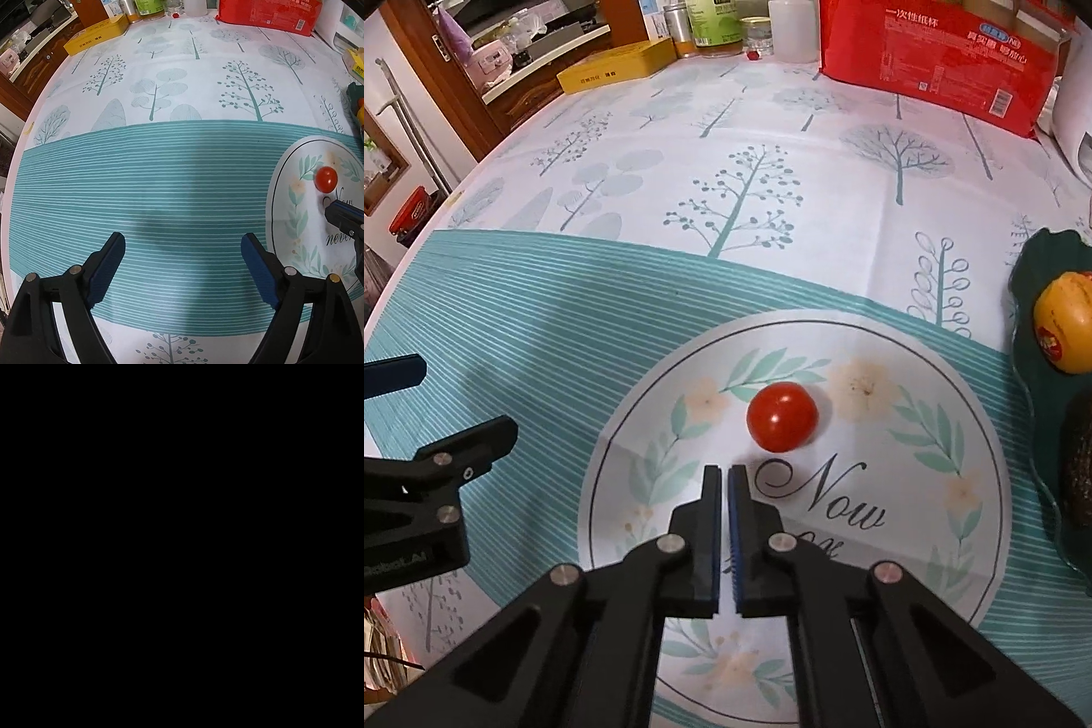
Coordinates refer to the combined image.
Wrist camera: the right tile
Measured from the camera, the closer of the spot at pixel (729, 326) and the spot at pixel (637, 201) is the spot at pixel (729, 326).
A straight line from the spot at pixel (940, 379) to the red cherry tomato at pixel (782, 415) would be 0.083 m long.
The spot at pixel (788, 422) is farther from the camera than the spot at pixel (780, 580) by 0.059 m.
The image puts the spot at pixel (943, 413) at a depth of 0.133 m.
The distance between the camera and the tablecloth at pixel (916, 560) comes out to 0.109 m.
